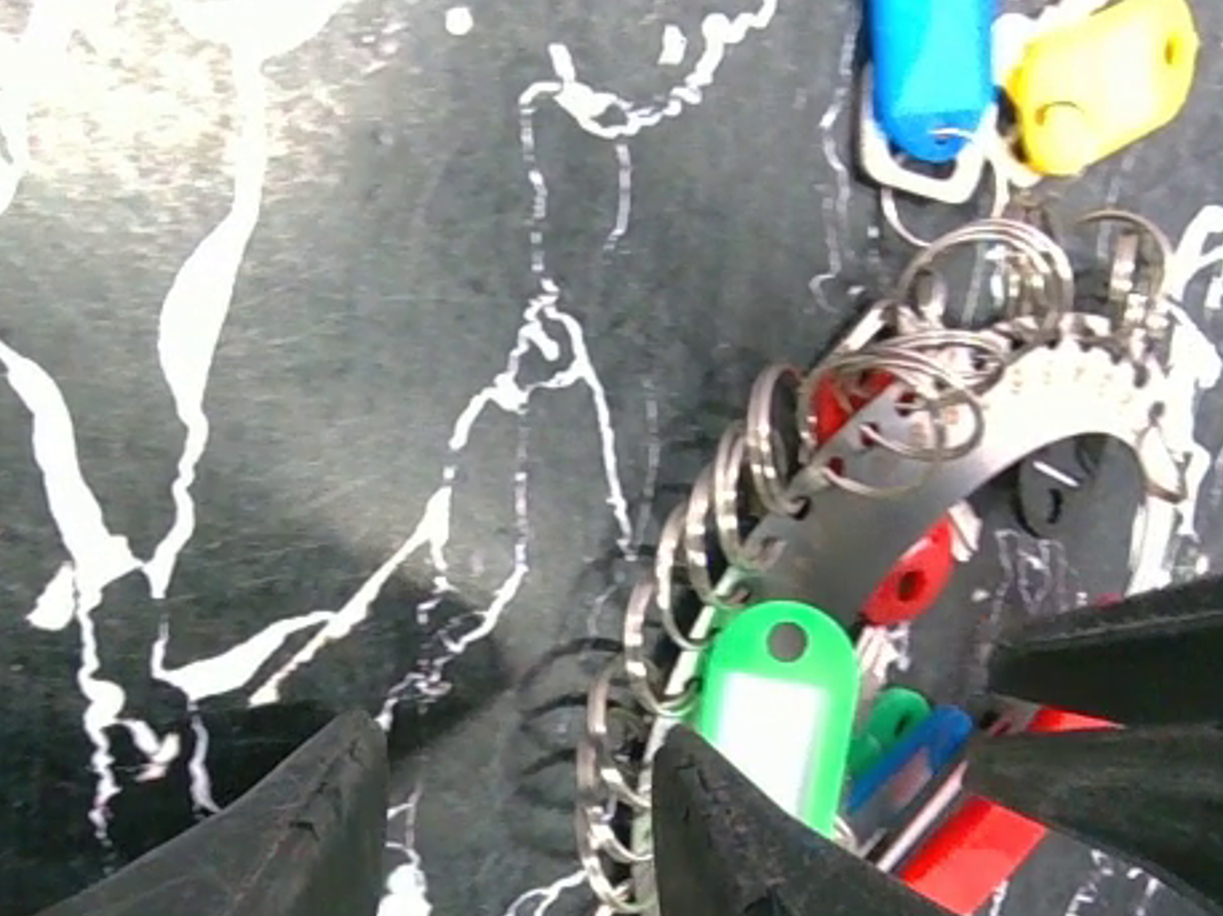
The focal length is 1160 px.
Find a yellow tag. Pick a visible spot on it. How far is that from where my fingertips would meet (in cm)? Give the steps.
Where the fingertips would meet: pixel (513, 742), depth ≈ 14.9 cm
Yellow tag: pixel (1098, 84), depth ≈ 18.7 cm
Ahead = object depth − fingertip depth = 18.7 − 14.9 = 3.8 cm
Right of the fingertips ≈ 9.5 cm
Down from the fingertips ≈ -10.3 cm
Straight-line distance = √(ahead² + right² + down²) = √(3.8² + 9.5² + (-10.3)²) = 14.5 cm
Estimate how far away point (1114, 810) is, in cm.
15.4
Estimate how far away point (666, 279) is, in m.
0.161
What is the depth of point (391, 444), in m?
0.147
